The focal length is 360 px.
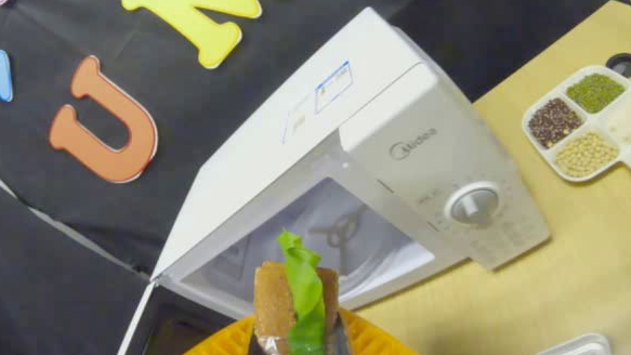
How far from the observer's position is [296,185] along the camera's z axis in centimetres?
27.4

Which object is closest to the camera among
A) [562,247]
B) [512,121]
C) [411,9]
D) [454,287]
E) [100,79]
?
[562,247]

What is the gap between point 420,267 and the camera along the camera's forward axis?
362 mm

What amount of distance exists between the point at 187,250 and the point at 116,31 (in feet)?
1.813

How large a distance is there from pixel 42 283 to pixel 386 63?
97.1 cm

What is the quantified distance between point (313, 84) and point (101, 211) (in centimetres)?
85.0

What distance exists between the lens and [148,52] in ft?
1.958

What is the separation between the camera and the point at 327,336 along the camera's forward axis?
112 mm

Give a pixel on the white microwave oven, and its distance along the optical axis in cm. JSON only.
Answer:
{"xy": [376, 149], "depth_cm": 21.6}

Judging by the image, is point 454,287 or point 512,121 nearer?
point 454,287

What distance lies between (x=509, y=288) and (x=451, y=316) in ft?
0.239

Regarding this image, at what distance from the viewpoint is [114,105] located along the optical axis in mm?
668

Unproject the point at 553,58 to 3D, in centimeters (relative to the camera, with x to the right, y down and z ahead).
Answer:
(40.0, -21.9, 43.8)

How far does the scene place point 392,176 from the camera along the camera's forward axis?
23.2 centimetres

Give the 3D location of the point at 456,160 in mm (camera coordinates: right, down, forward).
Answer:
(96, -13, 222)

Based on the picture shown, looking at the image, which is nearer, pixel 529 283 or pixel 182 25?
pixel 529 283

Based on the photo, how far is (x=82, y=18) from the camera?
53.4cm

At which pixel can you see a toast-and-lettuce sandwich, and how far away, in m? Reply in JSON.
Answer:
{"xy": [292, 332], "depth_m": 0.107}

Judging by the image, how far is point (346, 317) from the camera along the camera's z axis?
13.0 centimetres
